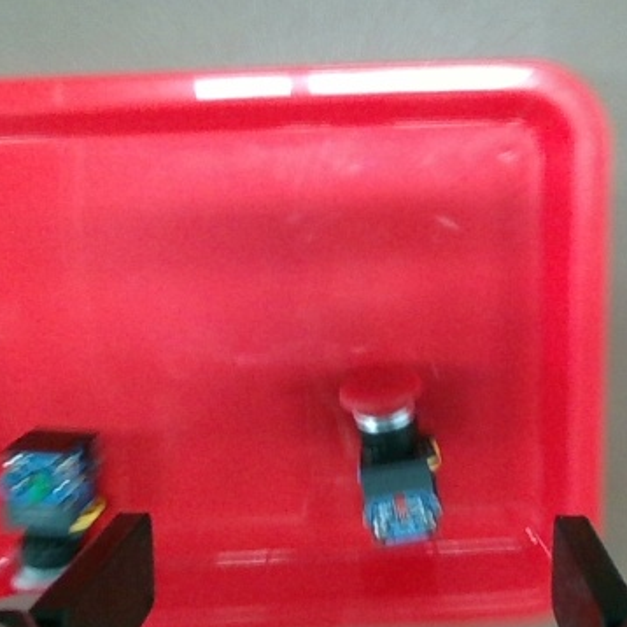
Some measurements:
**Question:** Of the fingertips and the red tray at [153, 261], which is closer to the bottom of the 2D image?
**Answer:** the fingertips

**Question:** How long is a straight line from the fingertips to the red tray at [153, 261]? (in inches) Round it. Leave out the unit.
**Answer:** 8

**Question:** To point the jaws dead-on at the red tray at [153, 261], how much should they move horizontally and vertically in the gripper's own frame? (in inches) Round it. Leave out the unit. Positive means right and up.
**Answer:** [-4, 2]

